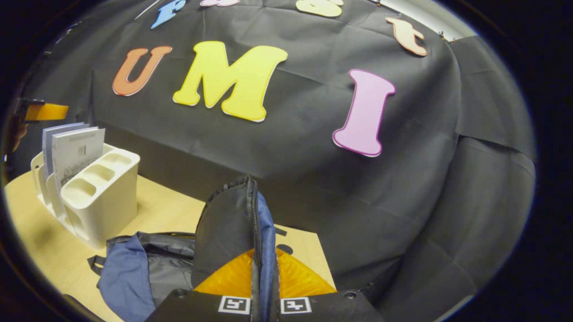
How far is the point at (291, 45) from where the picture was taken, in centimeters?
52 cm
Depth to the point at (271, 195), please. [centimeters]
58 cm
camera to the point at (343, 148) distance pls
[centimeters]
54 cm
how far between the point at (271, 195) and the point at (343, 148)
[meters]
0.28 m
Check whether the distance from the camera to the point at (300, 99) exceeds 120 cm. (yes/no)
No
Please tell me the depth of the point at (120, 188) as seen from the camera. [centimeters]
28 cm
